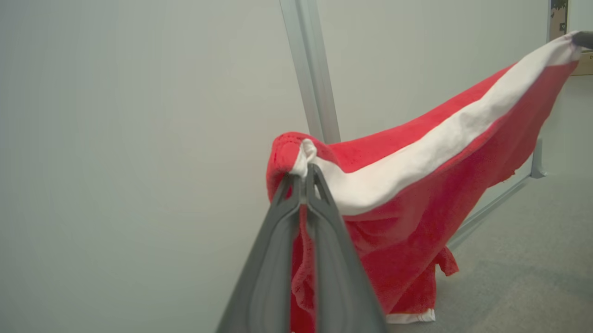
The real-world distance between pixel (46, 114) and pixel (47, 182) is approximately 3.0 in.
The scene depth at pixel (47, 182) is 9.3 in.
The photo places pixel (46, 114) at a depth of 8.9 in.
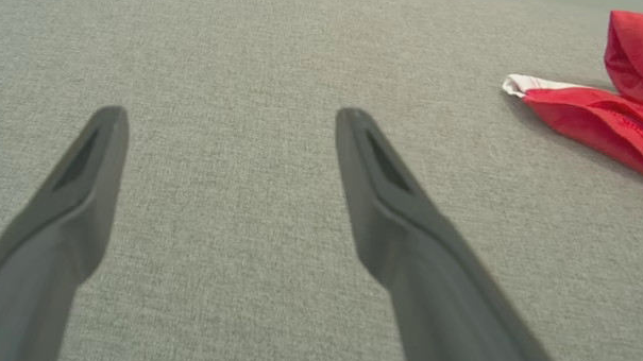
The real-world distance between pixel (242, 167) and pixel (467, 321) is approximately 7.3 in.
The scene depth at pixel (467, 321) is 3.0 in.
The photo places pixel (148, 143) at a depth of 9.7 in.
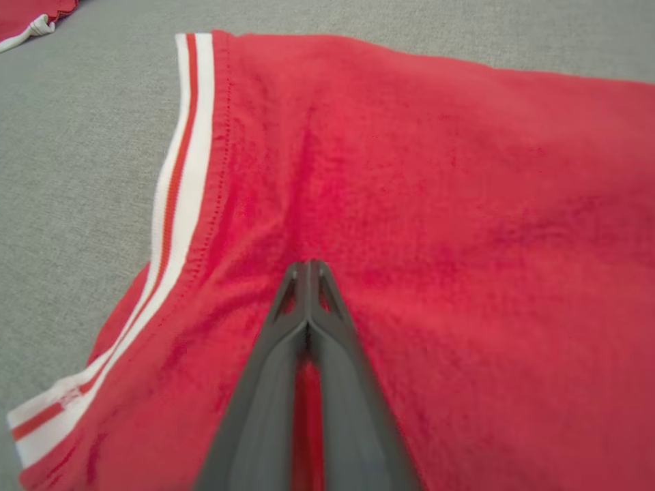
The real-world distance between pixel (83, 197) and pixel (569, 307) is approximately 8.0 in.
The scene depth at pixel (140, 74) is 8.2 in.
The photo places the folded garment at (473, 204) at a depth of 4.7 in.
